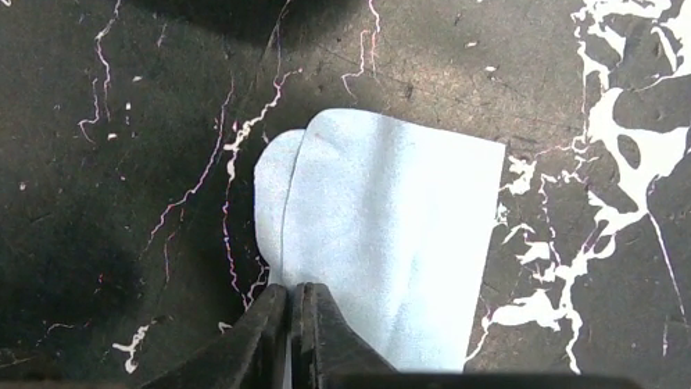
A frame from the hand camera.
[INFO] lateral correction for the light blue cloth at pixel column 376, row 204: right
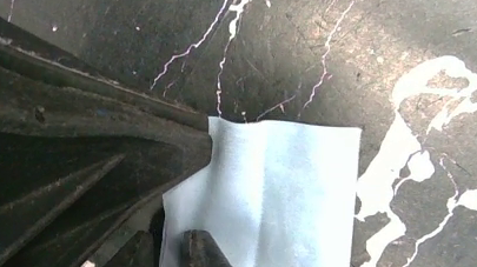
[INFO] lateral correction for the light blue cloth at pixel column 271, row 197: right
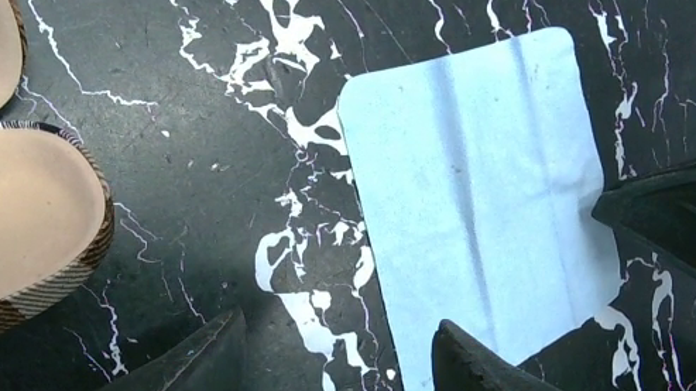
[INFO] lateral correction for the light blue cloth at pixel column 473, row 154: right
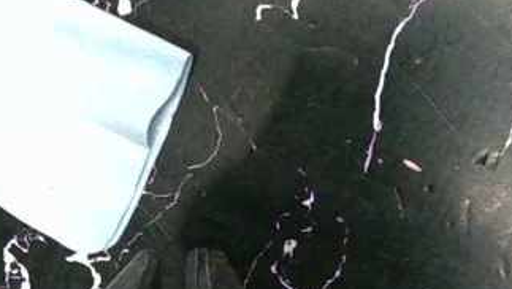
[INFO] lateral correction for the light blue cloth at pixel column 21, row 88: left
